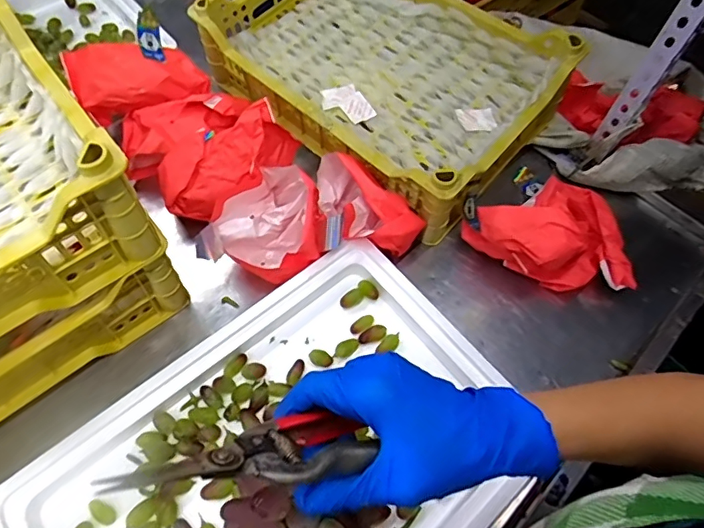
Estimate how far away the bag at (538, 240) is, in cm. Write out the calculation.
Endpoints: (477, 206), (634, 288)
Actual span ≈ 21.3 cm
Span in pixels = √((634 − 477)² + (288 − 206)²) = 177 px
Focal length ≈ 500 px
Distance from the camera = focal length × actual span / span in pixels = 500 × 21.3 / 177 = 60.2 cm
